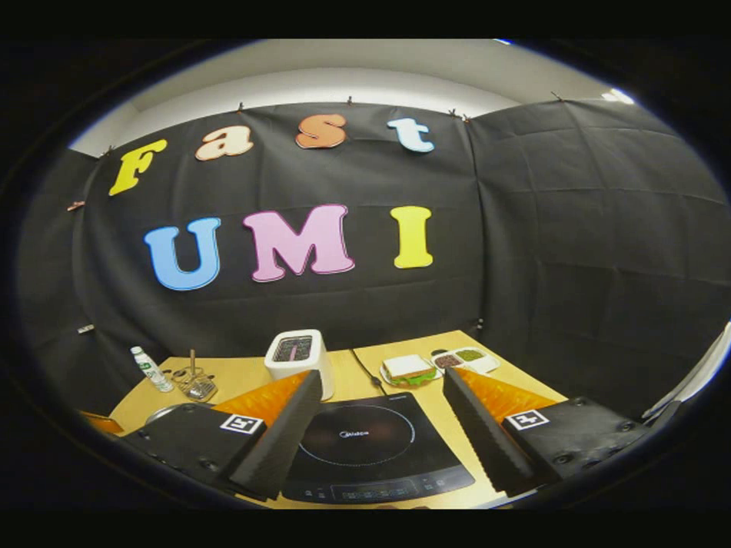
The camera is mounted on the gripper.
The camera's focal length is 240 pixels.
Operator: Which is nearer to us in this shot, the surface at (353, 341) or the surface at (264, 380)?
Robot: The surface at (264, 380).
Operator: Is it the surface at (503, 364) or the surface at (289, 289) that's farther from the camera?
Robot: The surface at (289, 289).
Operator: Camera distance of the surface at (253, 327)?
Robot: 73.0 cm.
